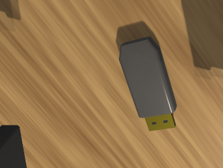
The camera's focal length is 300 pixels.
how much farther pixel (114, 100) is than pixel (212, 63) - 26 mm
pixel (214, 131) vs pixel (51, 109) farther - pixel (51, 109)
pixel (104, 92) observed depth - 161 mm
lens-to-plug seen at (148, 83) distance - 141 mm
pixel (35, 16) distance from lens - 157 mm
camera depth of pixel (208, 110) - 145 mm
